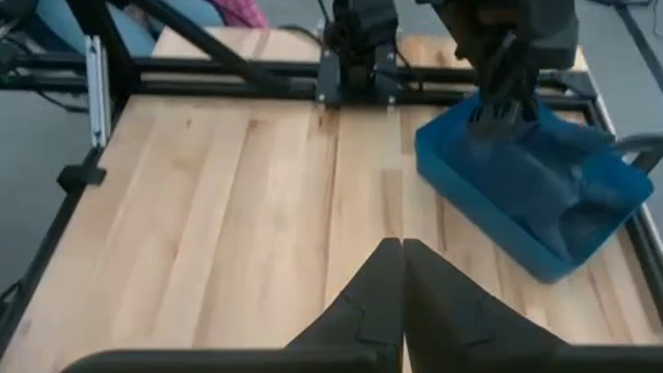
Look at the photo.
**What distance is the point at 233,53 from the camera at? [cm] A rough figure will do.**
65 centimetres

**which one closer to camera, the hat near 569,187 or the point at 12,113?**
The hat near 569,187

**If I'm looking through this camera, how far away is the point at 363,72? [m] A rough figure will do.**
0.66 metres

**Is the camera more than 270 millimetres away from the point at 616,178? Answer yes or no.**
Yes

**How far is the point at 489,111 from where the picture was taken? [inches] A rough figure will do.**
18 inches

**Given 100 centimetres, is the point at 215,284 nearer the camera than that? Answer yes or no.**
Yes

